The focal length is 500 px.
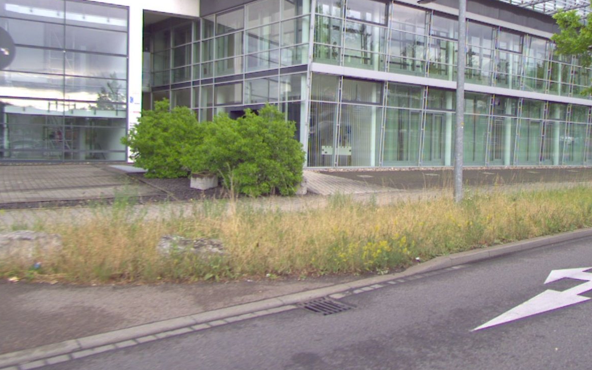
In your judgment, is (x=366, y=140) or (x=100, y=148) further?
(x=100, y=148)

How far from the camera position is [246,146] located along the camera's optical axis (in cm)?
1360

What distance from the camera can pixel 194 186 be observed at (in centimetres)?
1429

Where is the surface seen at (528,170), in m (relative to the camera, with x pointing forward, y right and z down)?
(25.87, 12.24, -0.72)

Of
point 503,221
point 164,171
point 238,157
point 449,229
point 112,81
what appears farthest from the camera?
point 112,81

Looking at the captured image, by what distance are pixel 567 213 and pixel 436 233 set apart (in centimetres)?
376

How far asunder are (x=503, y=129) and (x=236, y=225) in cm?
2636

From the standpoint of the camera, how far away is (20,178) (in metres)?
16.1

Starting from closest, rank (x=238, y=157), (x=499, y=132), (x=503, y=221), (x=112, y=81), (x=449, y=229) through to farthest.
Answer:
(x=449, y=229) < (x=503, y=221) < (x=238, y=157) < (x=112, y=81) < (x=499, y=132)

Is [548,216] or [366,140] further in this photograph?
[366,140]

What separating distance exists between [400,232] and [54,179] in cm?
1222

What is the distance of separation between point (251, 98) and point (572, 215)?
55.8 ft

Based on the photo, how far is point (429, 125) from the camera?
1039 inches

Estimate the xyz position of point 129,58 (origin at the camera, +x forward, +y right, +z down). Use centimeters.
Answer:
(2526, -832, -611)

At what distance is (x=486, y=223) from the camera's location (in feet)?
28.9

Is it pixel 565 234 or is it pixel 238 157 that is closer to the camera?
pixel 565 234

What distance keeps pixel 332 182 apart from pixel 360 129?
7880mm

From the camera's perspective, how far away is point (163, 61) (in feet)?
102

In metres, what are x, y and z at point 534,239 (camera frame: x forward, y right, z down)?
(8.61, 4.16, 0.91)

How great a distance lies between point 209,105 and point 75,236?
2576 centimetres

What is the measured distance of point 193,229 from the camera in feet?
24.3

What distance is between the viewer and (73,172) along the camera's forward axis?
1865cm

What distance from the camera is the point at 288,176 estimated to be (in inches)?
553
